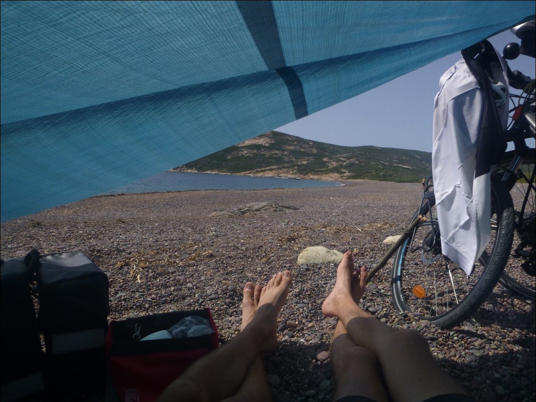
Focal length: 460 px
Q: The black pannier bag at (73, 322) — how long is it?
Options: 0.39 m | 0.23 m
A: 0.39 m
Q: depth of the black pannier bag at (73, 322)
Options: 2.42 m | 1.24 m | 0.64 m
A: 1.24 m
